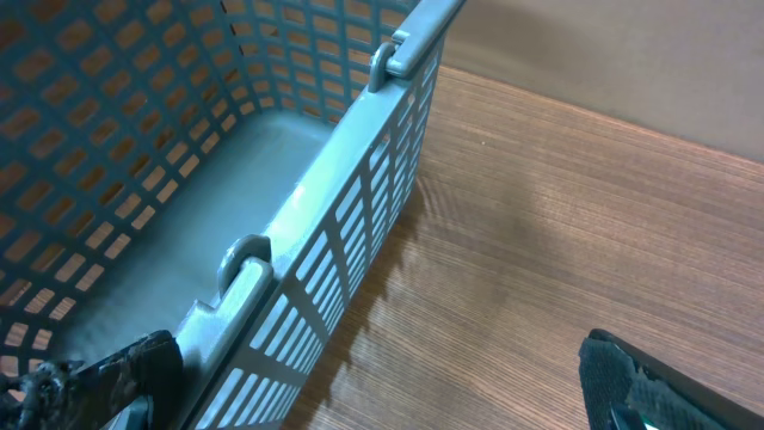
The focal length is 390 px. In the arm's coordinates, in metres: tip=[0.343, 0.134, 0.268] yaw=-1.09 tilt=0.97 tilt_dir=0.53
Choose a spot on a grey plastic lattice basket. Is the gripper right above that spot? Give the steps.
Grey plastic lattice basket: at (152, 84)
Going straight down, the gripper lands at: (401, 409)
Offset right in the picture ≈ -0.222 m
Offset up in the picture ≈ 0.257 m
Picture right, in the arm's axes = (cos(yaw), sin(yaw)) = (cos(-1.09), sin(-1.09)) = (0.462, -0.887)
Picture up, in the arm's axes = (-sin(yaw), cos(yaw)) = (0.887, 0.462)
Move = offset right × picture right + offset up × picture up = -0.222 × (0.462, -0.887) + 0.257 × (0.887, 0.462) = (0.125, 0.316) m
Target = tip + move = (0.343, 0.134) + (0.125, 0.316) = (0.468, 0.450) m
Length of the move = √(0.125² + 0.316²) = 0.340 m
Lined up (within 0.02 m)? 0.340 ≥ 0.02, so no
